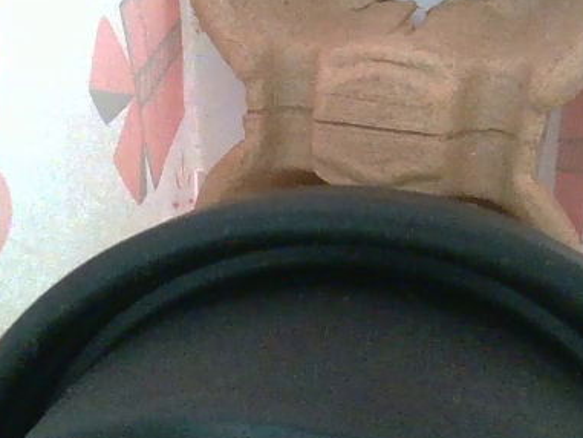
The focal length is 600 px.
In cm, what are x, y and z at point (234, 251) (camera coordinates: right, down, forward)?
(-0.6, 0.3, 6.1)

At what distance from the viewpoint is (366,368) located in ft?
0.156

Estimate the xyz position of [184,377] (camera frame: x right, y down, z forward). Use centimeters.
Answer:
(-0.9, 1.3, 4.9)

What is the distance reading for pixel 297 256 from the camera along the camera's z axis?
2.37 inches

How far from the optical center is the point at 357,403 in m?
0.044

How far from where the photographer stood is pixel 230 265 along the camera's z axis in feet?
0.202

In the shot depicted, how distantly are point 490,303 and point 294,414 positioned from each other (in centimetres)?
2.5

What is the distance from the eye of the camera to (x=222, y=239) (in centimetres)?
5.9

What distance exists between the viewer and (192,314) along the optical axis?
0.060m

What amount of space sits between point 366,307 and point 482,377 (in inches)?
0.48

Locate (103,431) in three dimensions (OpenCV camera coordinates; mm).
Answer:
(-15, 17, 47)

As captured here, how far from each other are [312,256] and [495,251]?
0.018 m

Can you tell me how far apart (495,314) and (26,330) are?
0.156 ft

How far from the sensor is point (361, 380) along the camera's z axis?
4.6cm

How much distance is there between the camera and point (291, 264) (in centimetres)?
6.0

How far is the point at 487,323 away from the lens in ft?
0.185

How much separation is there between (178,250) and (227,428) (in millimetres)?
22
